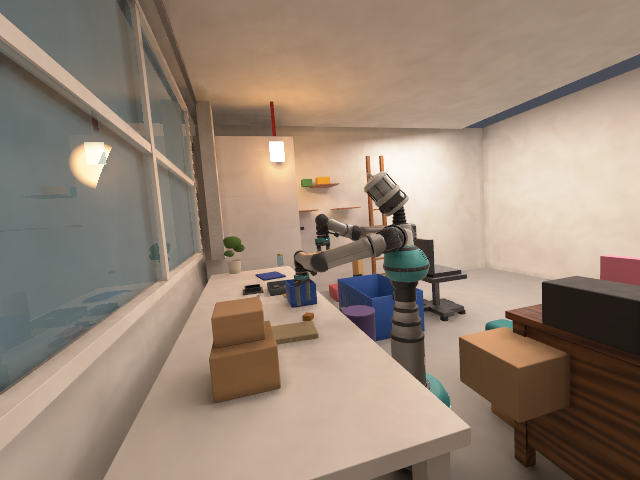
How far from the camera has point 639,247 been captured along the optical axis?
3426 mm

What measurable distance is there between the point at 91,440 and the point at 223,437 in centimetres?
49.6

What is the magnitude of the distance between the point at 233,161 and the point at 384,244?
2701 millimetres

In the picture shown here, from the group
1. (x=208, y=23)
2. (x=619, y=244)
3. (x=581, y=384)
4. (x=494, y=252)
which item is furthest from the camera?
(x=494, y=252)

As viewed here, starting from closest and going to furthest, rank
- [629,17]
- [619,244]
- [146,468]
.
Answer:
[146,468], [629,17], [619,244]

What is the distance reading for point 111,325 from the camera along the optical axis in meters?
0.902

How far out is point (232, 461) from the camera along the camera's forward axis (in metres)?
0.630

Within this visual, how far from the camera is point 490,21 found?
2.238m

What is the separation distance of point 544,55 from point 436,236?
303.0 cm

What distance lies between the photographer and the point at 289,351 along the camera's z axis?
1.132 m

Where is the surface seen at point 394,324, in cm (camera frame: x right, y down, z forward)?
(35.2, 40.0, 134.1)

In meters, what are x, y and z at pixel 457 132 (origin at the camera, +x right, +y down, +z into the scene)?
(2.554, -1.997, 5.267)

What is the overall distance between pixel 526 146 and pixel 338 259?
5.050 metres

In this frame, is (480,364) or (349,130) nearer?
(480,364)

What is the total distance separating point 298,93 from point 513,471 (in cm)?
359.1

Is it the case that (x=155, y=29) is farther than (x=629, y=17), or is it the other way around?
(x=629, y=17)

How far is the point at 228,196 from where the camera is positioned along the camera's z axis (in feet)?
10.940

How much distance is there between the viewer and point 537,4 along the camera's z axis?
2082 millimetres

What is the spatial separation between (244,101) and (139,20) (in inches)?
76.37

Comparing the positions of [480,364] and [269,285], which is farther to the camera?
[269,285]

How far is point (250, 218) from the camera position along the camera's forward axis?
341.8 centimetres

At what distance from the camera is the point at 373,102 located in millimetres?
3716

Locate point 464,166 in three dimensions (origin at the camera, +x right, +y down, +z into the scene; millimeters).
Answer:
(2729, -1388, 5356)
